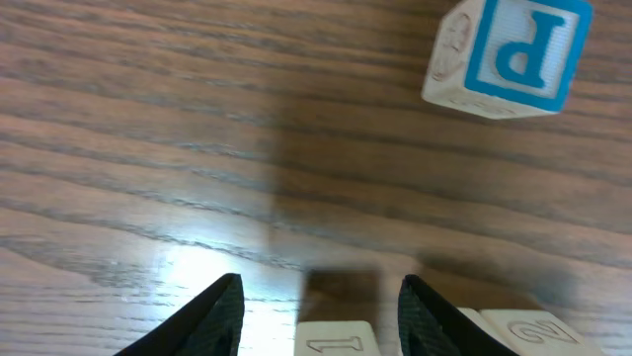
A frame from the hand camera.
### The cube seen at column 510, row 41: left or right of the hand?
right

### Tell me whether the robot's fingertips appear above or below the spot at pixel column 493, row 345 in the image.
above

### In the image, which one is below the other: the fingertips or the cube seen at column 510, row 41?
the fingertips

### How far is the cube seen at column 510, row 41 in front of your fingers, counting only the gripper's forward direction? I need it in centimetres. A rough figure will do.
2

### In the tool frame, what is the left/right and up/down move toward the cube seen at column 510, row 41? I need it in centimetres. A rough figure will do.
right by 5, up by 7

